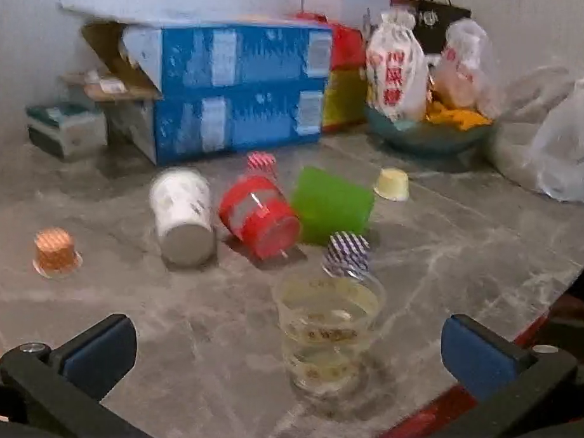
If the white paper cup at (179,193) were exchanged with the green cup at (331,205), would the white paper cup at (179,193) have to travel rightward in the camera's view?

yes

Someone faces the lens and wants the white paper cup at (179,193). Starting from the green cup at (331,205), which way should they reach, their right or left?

right

